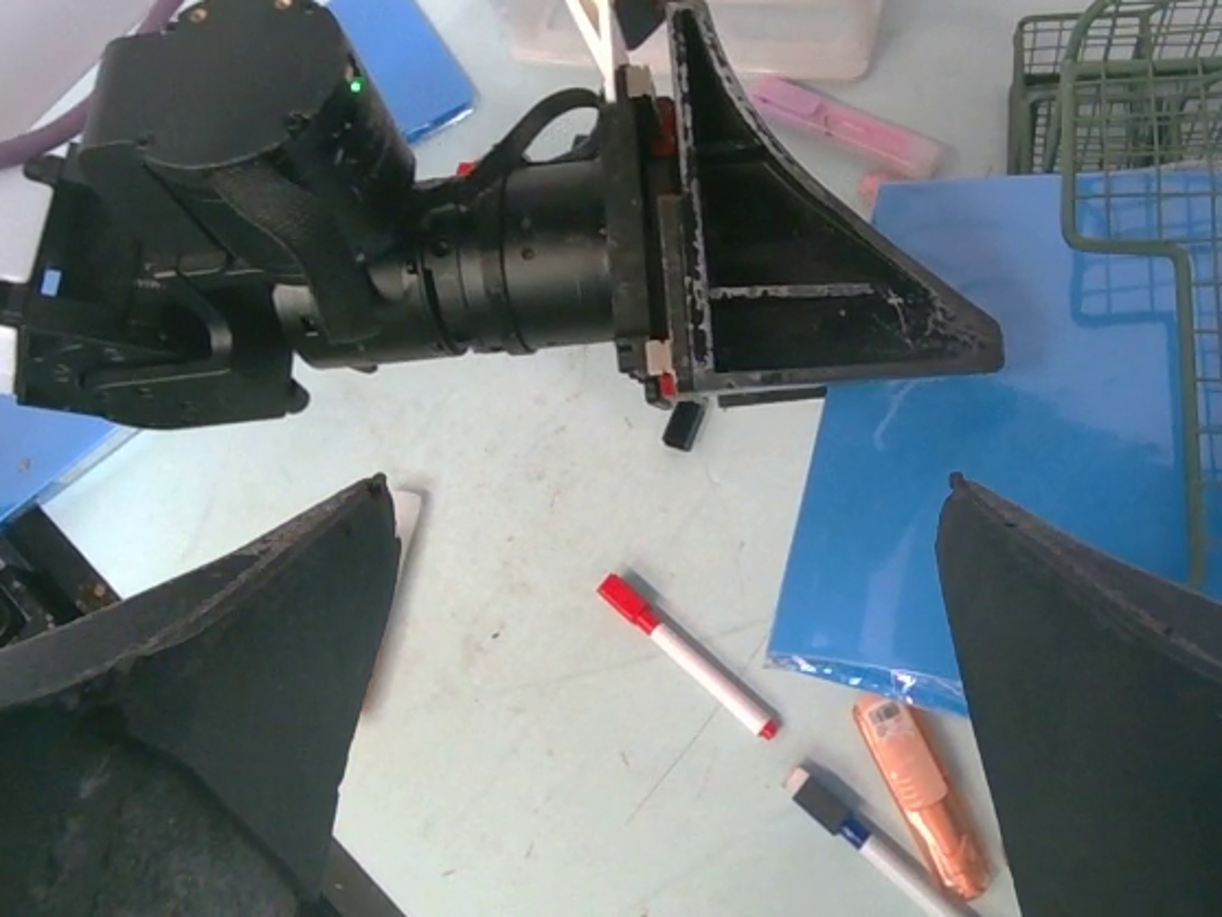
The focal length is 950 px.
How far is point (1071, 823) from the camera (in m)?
0.099
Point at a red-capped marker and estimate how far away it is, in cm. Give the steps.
Position in the image: (760, 720)
Opposite edges: (603, 580), (775, 734)
Apparent size = sqrt((775 - 603)**2 + (734 - 580)**2) = 231 px
Actual size ~ 10.4 cm
Distance = focal length * actual size / apparent size = 950 * 10.4 / 231 = 42.8 cm
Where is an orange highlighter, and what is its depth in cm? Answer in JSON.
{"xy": [896, 740], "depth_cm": 39.3}
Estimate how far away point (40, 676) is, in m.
0.074
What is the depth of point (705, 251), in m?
0.234
